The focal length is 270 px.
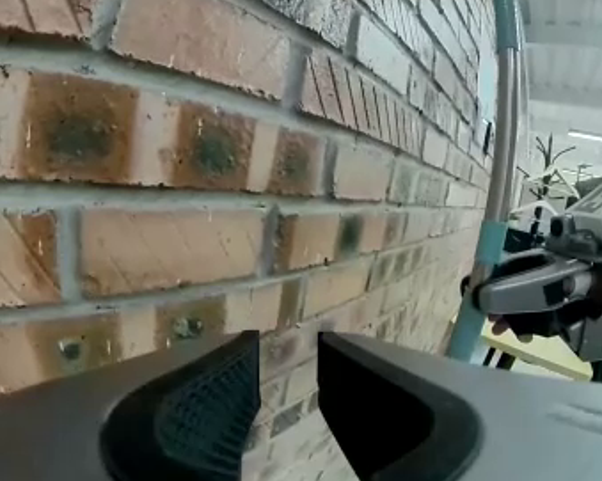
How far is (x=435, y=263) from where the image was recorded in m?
0.574

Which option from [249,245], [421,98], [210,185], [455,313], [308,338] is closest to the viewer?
[210,185]

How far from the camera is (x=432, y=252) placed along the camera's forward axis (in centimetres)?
52.2

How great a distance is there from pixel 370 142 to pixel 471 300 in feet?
0.579

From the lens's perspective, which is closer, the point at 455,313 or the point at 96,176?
the point at 96,176

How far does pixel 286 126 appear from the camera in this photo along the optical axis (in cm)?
17.4

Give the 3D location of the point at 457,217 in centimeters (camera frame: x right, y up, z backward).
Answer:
(38.5, 5.0, -61.2)

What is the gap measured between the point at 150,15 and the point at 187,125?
0.061 meters

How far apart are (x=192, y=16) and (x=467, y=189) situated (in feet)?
2.354

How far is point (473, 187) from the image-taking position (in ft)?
2.226

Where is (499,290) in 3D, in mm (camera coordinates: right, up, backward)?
(167, -45, -199)

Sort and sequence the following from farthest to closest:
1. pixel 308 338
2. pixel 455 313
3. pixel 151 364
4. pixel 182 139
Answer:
pixel 455 313
pixel 308 338
pixel 182 139
pixel 151 364

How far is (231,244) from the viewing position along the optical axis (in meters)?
0.173

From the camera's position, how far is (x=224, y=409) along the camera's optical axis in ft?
0.260

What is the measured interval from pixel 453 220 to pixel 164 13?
2.179ft

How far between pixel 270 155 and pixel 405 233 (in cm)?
28.0

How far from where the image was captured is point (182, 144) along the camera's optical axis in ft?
0.424

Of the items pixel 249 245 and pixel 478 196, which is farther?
pixel 478 196

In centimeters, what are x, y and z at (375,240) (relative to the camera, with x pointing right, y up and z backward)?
(9.0, -0.1, -31.8)

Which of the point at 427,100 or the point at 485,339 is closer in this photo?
the point at 427,100

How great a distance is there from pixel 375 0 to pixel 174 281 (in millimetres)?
300

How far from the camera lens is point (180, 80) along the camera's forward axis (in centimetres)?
11.6

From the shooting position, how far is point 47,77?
0.073m
